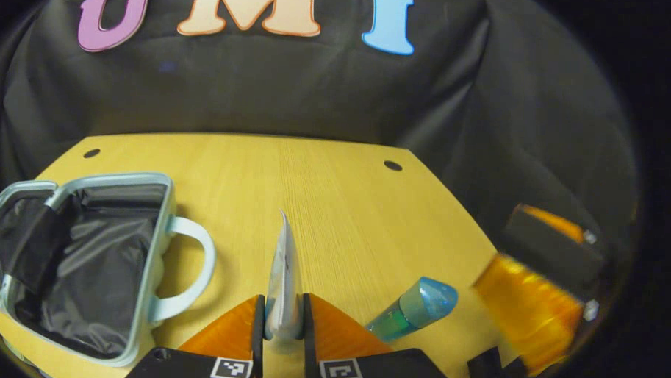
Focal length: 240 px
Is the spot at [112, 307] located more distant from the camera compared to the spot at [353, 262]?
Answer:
No
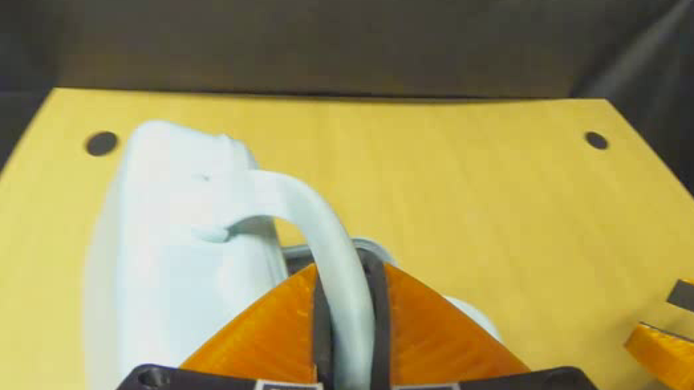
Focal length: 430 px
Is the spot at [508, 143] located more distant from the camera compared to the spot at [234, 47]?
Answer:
Yes
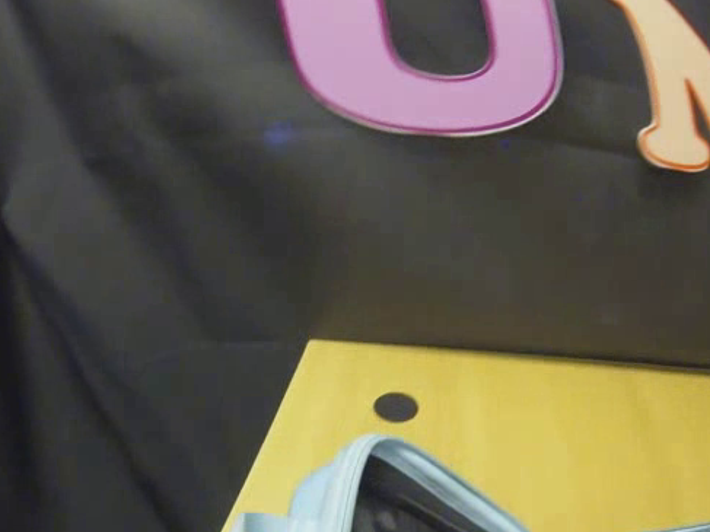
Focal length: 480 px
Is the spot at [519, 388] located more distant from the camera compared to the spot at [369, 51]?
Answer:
Yes
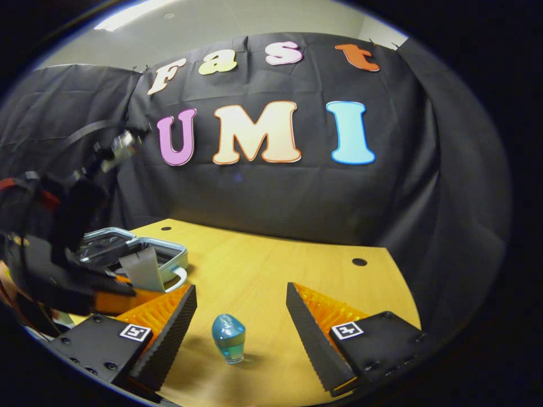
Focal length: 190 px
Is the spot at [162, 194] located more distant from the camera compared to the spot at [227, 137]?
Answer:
Yes
